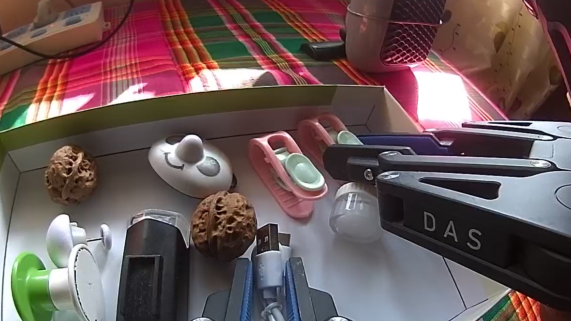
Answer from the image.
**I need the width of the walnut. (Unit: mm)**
28mm.

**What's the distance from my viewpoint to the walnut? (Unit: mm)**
116mm.

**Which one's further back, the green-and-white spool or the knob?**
The knob.

